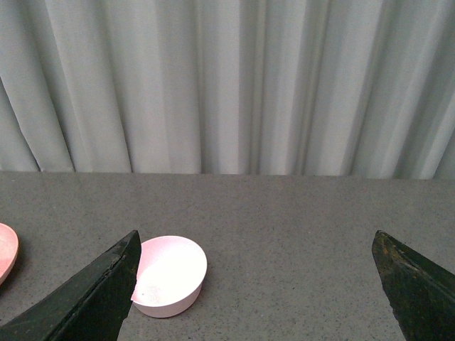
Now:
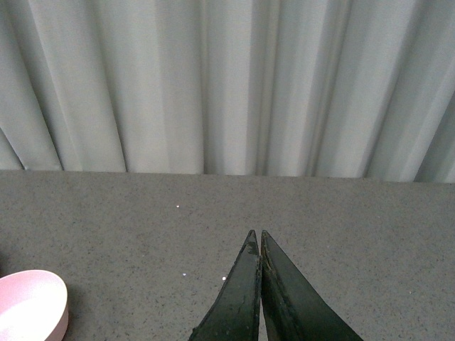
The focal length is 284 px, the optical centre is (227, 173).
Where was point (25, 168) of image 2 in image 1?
[42, 169]
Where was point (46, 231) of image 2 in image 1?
[62, 222]
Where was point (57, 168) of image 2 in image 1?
[70, 170]
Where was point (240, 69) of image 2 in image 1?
[231, 80]
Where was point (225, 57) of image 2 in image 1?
[218, 69]
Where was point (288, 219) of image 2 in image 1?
[275, 210]
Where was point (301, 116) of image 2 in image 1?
[287, 120]
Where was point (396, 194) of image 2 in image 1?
[374, 189]
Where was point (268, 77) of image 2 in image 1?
[257, 86]
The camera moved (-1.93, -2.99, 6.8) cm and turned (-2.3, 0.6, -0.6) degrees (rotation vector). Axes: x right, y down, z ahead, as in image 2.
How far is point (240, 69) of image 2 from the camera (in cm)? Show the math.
Match in image 1: (231, 80)
Lens distortion: small
Corrected for the turn = (231, 80) rotated by (2.3, -0.6, 0.6) degrees = (229, 67)
Shift in x = 229 − 240 = -11 px
Pixels from centre = 229 − 227 = 2 px
Depth = (focal length × move right − pixels from centre × move ahead) ÷ shift = (284 × (-1.93) − 2 × 6.8) ÷ (-11) = (-548.12 − 13.6) ÷ (-11) = -561.72 ÷ (-11) = 51.1 cm
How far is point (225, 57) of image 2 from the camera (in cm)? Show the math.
Match in image 1: (218, 69)
Lens distortion: small
Corrected for the turn = (218, 69) rotated by (2.3, -0.6, 0.6) degrees = (216, 56)
Shift in x = 216 − 225 = -9 px, too small to triangulate
Estimated depth ≈ 51.4 cm
